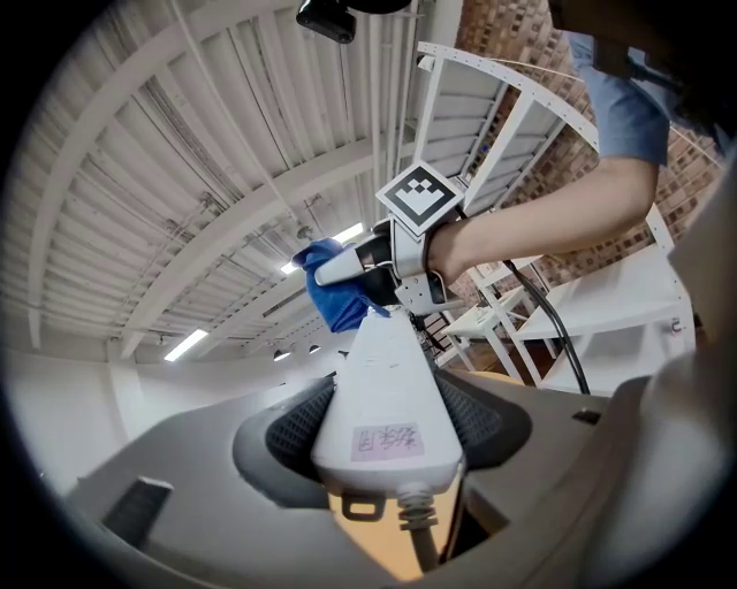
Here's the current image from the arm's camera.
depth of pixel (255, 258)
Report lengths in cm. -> Depth: 213.6 cm.
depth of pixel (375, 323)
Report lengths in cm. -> Depth: 14.9 cm.
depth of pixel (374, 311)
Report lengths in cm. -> Depth: 18.8 cm.
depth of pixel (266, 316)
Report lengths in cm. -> Depth: 311.1 cm.
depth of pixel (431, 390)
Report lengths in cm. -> Depth: 7.6 cm.
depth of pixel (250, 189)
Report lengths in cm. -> Depth: 135.7 cm.
